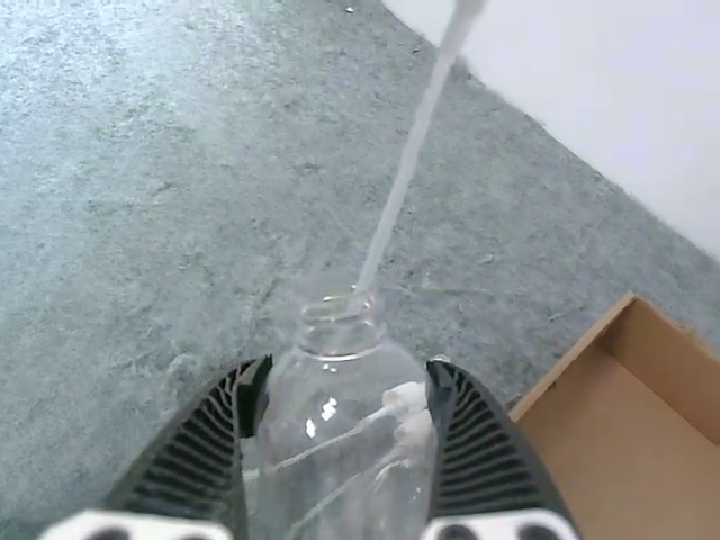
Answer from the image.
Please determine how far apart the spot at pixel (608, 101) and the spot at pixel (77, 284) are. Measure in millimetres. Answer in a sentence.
I'd say 416 mm.
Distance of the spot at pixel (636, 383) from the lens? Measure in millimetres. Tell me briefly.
Approximately 310 mm.
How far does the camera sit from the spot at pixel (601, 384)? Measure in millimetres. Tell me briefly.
Around 305 mm.
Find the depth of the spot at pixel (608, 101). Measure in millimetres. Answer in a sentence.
I'd say 424 mm.
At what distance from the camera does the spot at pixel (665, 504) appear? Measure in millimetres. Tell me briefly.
270 mm.
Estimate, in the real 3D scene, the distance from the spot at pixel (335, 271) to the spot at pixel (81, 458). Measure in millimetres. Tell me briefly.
Straight line: 165 mm.
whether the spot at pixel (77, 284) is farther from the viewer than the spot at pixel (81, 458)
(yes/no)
Yes
